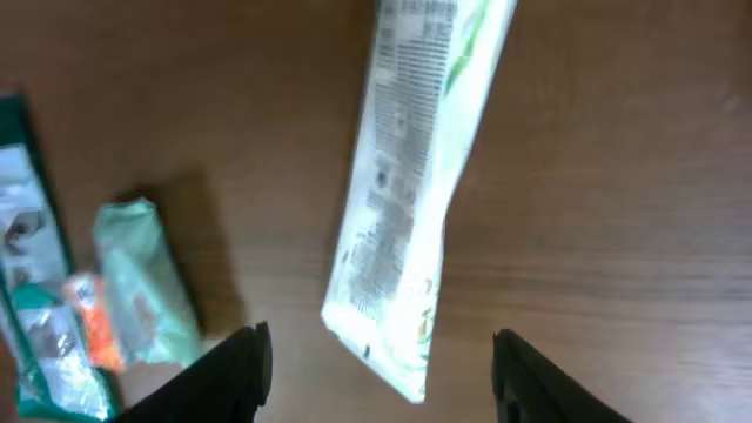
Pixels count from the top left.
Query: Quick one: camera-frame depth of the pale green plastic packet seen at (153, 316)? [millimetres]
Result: about 246 mm
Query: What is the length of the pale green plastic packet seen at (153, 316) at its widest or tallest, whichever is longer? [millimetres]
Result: about 112 mm
